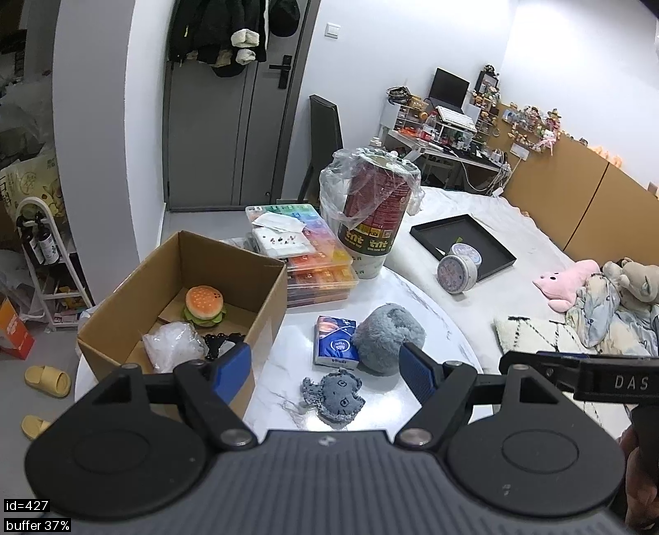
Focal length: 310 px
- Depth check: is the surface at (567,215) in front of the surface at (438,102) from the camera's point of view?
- yes
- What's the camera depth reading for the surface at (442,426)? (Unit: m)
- 0.06 m
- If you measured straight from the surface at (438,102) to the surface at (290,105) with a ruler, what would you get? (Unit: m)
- 1.05 m
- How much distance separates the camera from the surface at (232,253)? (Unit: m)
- 0.36 m
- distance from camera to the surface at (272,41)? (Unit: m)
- 1.32 m
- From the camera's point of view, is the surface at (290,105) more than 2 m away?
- no
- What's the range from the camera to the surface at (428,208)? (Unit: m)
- 1.47 m
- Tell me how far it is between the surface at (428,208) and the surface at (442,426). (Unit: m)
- 1.53 m
